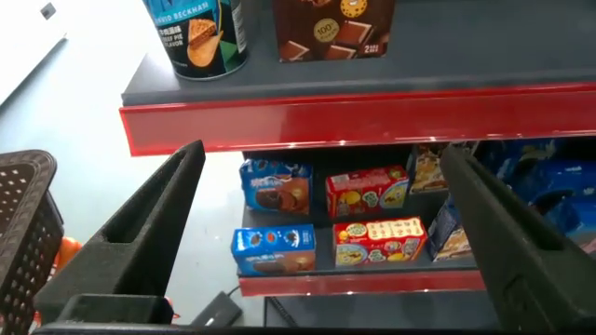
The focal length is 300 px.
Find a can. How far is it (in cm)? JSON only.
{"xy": [197, 23], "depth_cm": 22.2}
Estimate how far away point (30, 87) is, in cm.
179.0
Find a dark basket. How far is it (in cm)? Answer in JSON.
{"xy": [32, 231], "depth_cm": 27.2}
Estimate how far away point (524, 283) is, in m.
0.075
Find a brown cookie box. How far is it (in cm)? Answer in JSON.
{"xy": [328, 32], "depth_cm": 23.7}
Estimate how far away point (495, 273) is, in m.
0.089
